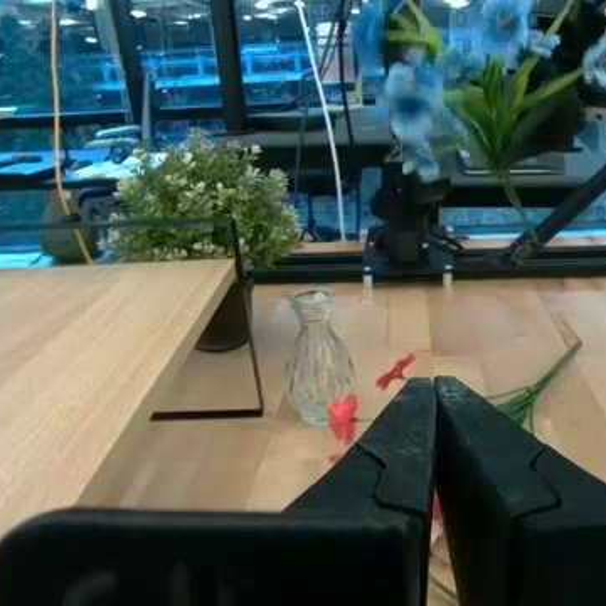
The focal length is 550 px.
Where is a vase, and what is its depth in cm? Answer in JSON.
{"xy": [318, 367], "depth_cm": 45.2}
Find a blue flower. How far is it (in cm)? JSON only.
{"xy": [603, 74], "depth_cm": 40.9}
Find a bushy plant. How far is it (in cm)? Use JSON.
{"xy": [199, 182], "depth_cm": 49.7}
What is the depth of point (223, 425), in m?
0.480
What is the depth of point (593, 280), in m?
0.726
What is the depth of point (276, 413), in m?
0.492
